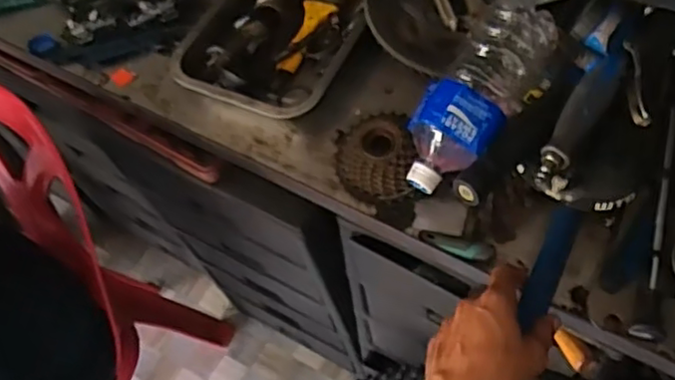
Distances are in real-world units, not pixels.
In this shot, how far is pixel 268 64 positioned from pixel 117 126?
8.59 inches

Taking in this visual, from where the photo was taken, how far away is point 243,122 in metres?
0.75

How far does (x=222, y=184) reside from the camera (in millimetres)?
829

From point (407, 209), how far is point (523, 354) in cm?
21.8

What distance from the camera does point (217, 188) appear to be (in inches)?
32.79

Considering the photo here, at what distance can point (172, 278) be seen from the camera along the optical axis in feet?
5.28

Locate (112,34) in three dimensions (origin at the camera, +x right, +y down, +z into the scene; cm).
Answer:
(-26.2, -18.6, 80.8)

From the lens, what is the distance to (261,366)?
1468 millimetres

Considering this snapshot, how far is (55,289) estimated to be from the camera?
840mm

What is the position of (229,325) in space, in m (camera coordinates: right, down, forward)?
(-0.244, 0.318, 1.589)

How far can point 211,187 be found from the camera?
83.1cm

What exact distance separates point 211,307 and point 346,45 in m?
0.98

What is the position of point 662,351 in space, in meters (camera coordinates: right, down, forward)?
(0.294, 0.147, 0.555)

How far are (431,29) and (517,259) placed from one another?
0.925 ft

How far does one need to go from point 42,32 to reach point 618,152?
697 millimetres

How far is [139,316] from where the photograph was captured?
1.51 m

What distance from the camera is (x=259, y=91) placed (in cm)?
75.2
